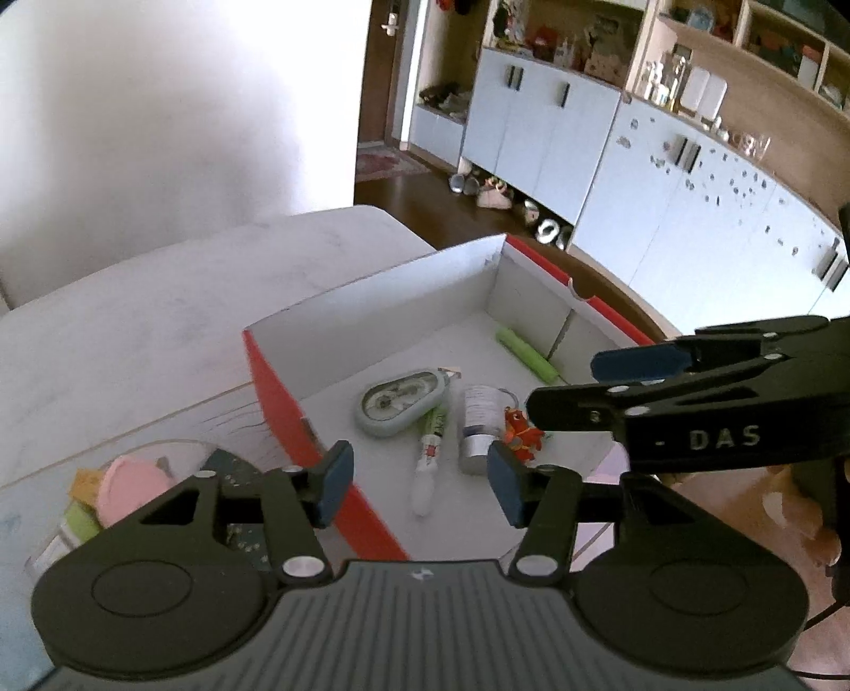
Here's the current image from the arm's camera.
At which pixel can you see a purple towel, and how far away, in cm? This photo doesn't show any purple towel.
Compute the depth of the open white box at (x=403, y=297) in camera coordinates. About 35.6 cm.
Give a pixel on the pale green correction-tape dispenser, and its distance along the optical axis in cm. (x=399, y=402), 33.4 cm
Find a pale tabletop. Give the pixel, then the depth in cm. (x=159, y=297), 40.2 cm
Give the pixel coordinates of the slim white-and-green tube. (x=430, y=457)
